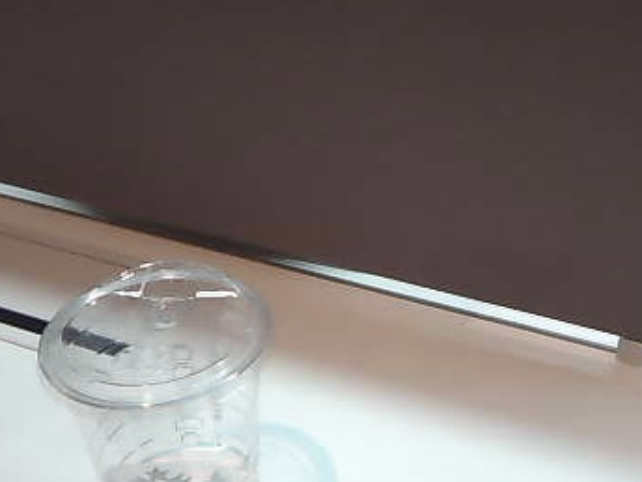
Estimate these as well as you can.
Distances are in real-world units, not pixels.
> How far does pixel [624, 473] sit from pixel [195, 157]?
Around 36.1 cm.
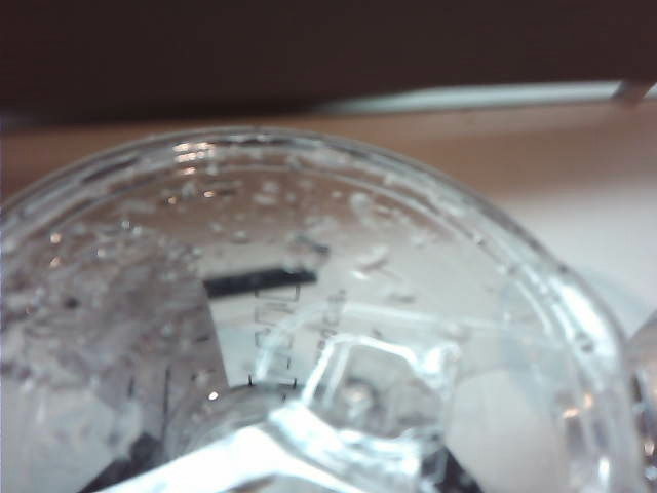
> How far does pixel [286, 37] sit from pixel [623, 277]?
Around 23.8 cm.
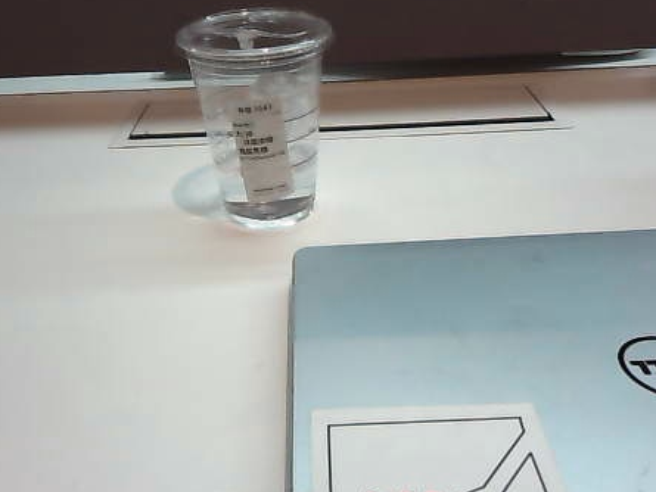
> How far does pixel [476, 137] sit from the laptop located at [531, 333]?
Around 28.6 cm.
